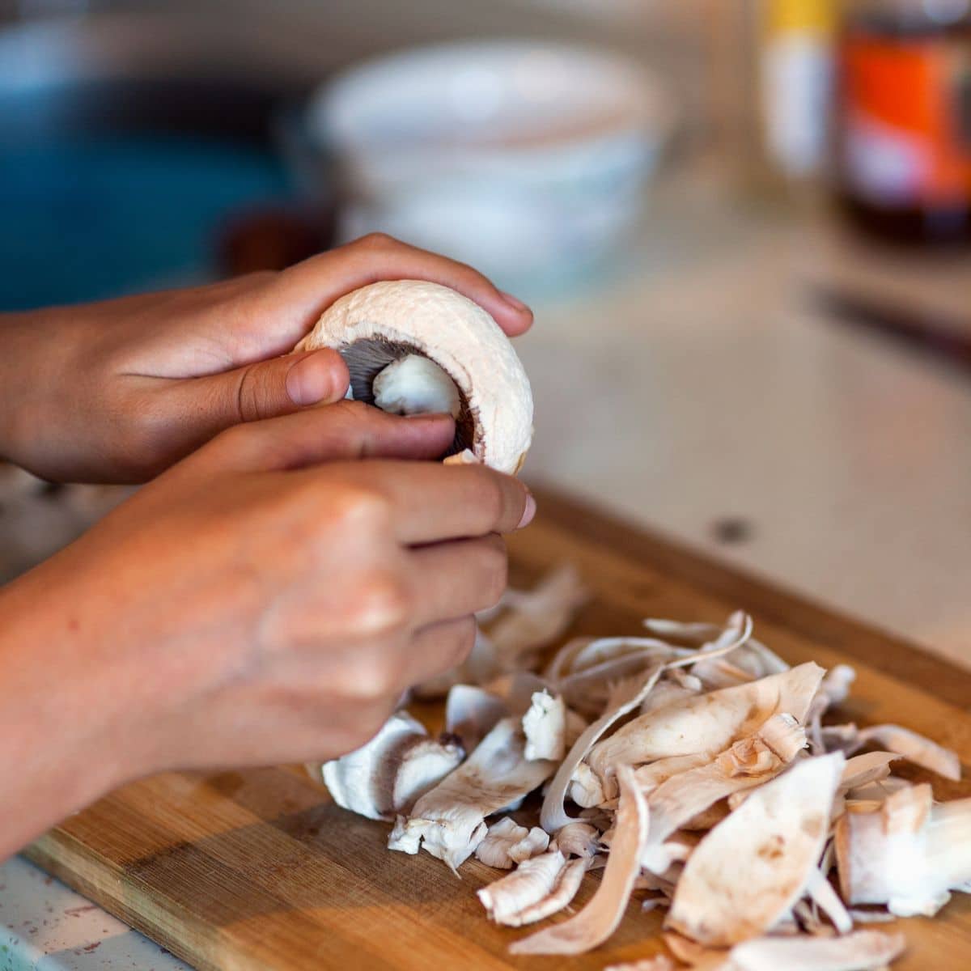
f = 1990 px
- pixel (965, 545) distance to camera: 63.1 cm
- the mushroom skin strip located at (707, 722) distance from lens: 50.2 cm
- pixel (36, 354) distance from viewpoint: 55.8 cm
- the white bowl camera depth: 81.9 cm
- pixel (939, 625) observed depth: 58.7 cm
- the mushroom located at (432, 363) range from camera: 50.4 cm
